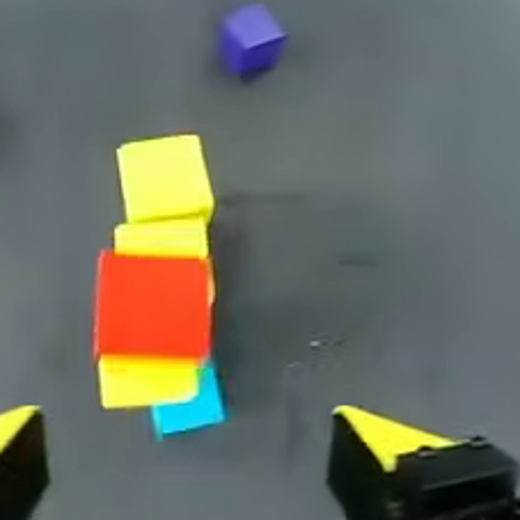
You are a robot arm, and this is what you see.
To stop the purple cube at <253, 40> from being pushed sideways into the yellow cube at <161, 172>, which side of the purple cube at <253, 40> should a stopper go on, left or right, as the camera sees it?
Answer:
Left.
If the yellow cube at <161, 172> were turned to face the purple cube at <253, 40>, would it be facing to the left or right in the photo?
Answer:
Right.
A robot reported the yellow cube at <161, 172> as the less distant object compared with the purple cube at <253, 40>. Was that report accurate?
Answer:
Yes.
